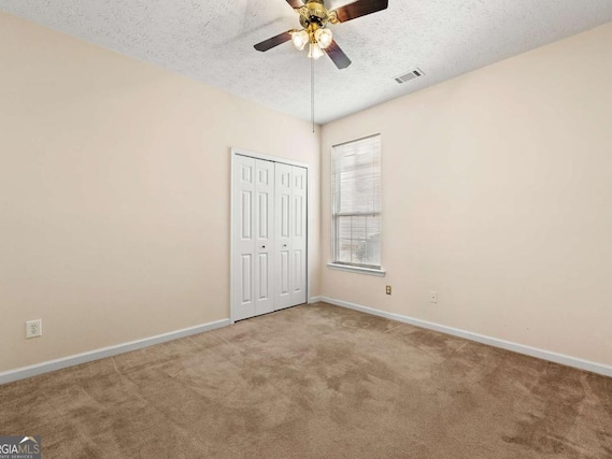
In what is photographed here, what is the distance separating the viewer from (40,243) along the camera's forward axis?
249cm

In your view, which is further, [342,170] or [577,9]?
[342,170]

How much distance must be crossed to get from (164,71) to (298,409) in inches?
131

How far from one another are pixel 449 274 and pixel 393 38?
7.84 ft

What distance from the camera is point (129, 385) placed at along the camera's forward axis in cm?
227

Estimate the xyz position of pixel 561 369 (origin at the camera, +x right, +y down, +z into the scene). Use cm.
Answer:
(211, 115, 238)

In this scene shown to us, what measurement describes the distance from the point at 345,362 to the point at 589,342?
199cm

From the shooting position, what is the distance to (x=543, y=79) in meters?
2.58

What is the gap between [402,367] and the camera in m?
2.48

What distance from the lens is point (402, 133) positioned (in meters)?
3.64

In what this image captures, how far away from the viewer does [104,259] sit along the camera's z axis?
9.15ft

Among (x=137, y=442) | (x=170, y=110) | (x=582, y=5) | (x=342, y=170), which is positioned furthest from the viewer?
(x=342, y=170)

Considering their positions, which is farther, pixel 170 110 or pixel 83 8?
pixel 170 110

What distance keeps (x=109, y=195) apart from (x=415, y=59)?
10.3 feet

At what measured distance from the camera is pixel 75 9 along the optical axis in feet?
7.56

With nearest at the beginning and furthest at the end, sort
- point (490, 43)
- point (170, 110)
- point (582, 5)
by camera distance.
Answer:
point (582, 5) < point (490, 43) < point (170, 110)

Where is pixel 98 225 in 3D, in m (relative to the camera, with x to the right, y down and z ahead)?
(-1.86, -0.04, 2.75)

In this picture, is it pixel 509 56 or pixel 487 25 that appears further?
pixel 509 56

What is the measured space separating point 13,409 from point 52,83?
95.8 inches

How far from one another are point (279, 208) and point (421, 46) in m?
2.47

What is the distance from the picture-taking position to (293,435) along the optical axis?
1694mm

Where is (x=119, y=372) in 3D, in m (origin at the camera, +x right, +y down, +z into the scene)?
(-1.50, 1.16, 2.47)

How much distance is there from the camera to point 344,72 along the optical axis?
3.08 metres
